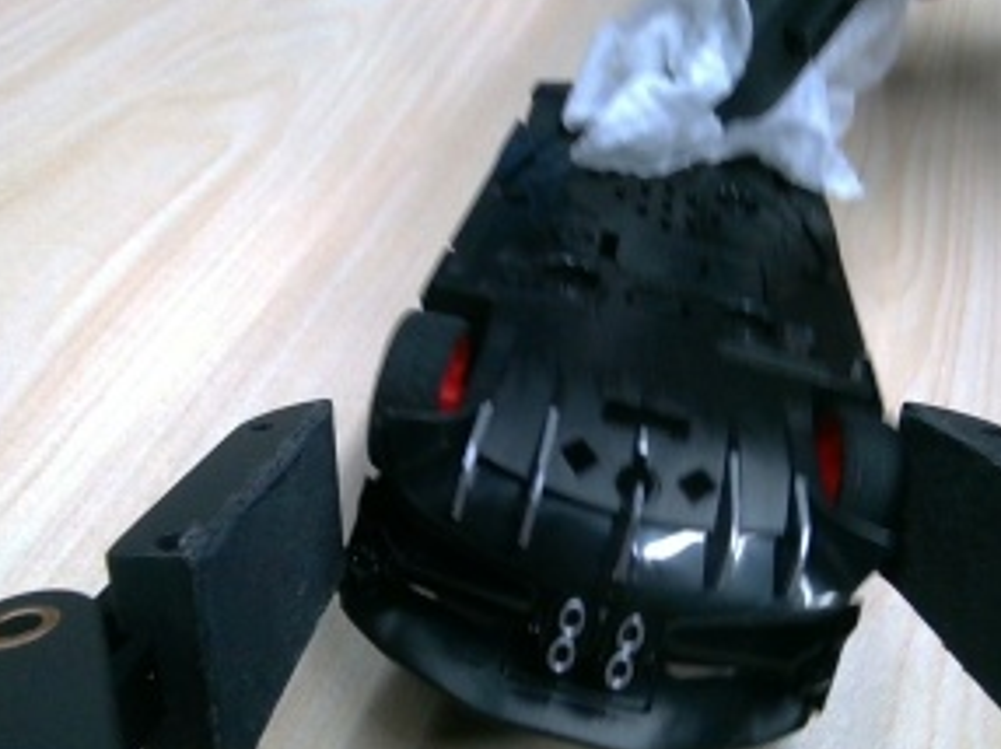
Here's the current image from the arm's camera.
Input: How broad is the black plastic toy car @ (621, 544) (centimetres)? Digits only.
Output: 5.9
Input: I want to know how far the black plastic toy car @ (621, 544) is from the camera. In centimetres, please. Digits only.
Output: 7.7
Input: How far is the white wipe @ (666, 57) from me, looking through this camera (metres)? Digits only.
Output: 0.137
